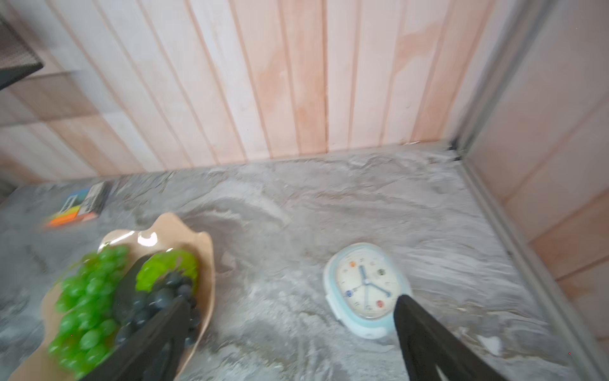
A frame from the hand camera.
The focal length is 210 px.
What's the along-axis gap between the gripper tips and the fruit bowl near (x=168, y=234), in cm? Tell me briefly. 23.0 centimetres ahead.
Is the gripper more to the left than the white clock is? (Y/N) Y
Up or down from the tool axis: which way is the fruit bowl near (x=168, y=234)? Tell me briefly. Shift down.
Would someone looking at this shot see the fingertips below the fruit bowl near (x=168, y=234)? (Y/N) Y.
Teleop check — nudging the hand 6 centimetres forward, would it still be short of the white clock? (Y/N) Y
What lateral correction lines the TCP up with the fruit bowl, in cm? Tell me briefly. Something like 21.6 centimetres to the left.
